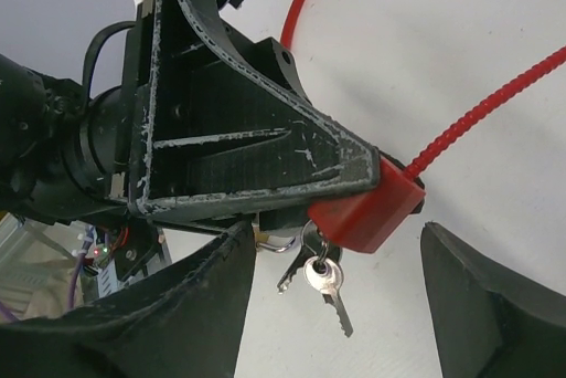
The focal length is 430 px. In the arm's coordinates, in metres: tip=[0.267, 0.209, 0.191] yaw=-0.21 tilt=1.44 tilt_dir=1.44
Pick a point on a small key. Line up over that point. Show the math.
Small key: at (324, 273)
Spot straight below the gripper: (338, 230)
Offset right in the image: about -0.010 m
Offset up in the image: about -0.012 m
Image right, in the arm's axes = (cos(yaw), sin(yaw)) = (cos(-0.21), sin(-0.21)) = (0.978, -0.208)
Image up, in the arm's axes = (-sin(yaw), cos(yaw)) = (0.208, 0.978)
Move = offset right * image right + offset up * image up = -0.010 * (0.978, -0.208) + (-0.012) * (0.208, 0.978) = (-0.012, -0.010) m
Goal = tip + move = (0.267, 0.209) + (-0.012, -0.010) = (0.255, 0.199) m
Distance to move = sqrt((-0.012)^2 + (-0.010)^2) = 0.016 m
Lined up before the move (within 0.02 m)? 0.016 < 0.02, so yes
